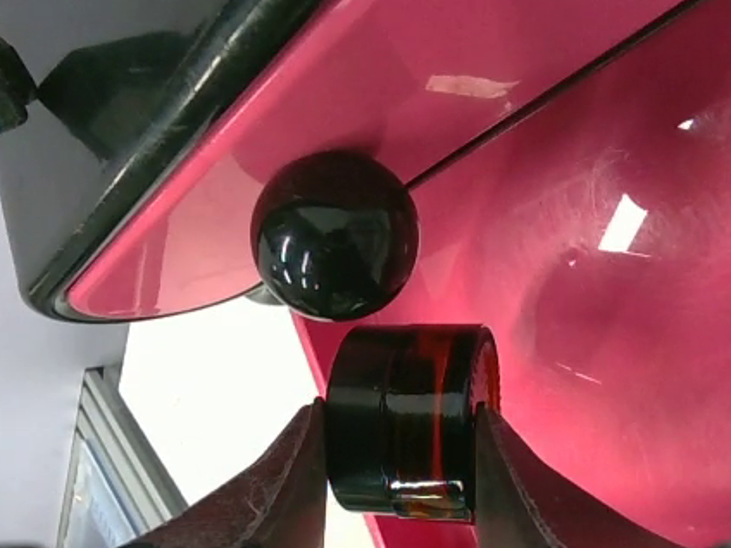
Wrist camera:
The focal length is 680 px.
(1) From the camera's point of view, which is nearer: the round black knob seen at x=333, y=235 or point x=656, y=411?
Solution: round black knob seen at x=333, y=235
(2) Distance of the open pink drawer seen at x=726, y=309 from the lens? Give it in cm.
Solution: 15.3
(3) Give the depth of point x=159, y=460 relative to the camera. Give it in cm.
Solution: 55.7
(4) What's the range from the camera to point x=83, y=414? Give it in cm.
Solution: 67.1
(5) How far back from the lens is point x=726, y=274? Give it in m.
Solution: 0.152
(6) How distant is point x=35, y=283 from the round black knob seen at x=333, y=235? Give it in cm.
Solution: 7.9
